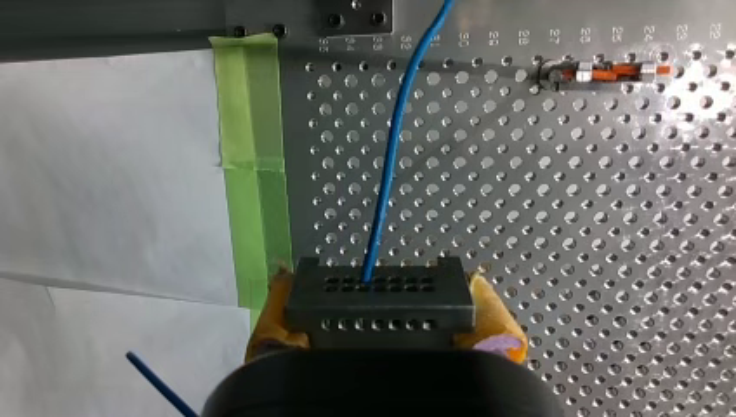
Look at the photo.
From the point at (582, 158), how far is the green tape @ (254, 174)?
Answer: 245 millimeters
